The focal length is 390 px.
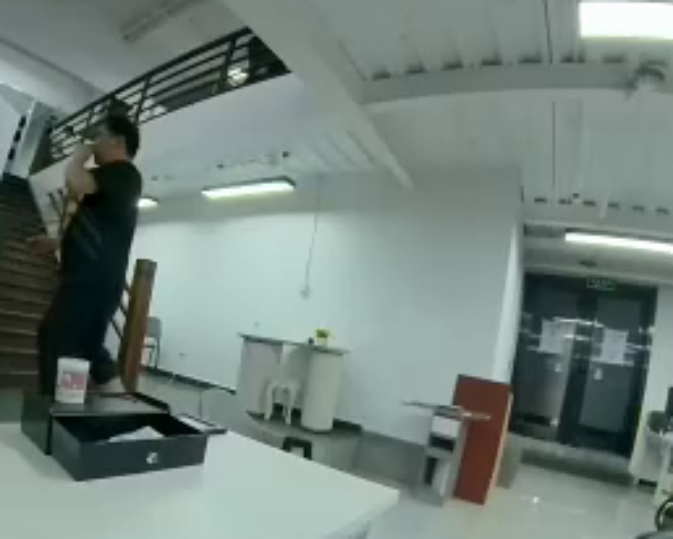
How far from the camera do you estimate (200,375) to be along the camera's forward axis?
4.40 metres

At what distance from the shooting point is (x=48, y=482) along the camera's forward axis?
405mm

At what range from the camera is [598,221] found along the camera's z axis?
3880mm

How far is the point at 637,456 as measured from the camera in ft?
13.69

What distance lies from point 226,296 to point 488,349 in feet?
9.49

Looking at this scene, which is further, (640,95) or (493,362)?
(493,362)

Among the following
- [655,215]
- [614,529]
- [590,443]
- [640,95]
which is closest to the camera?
[640,95]

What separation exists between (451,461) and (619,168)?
2898 millimetres

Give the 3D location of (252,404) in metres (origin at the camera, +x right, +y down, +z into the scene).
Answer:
(-0.826, 1.307, 3.652)

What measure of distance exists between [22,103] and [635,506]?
9599 millimetres

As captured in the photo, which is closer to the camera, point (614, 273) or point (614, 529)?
point (614, 529)

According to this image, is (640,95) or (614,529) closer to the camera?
(640,95)

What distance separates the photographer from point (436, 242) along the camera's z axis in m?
3.73

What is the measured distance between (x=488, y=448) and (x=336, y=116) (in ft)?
9.43

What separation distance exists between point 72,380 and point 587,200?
15.042 feet

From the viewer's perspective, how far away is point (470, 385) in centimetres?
313.4

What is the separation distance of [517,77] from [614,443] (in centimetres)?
487.5

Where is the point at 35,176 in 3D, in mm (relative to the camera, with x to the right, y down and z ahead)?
(-4515, -1637, 5240)

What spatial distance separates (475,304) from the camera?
11.309ft

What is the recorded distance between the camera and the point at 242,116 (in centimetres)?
353.1

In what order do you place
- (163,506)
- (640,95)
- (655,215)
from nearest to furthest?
1. (163,506)
2. (640,95)
3. (655,215)

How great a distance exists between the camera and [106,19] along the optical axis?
4.44 meters

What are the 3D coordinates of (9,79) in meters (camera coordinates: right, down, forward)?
(-4.510, -2.973, 4.587)
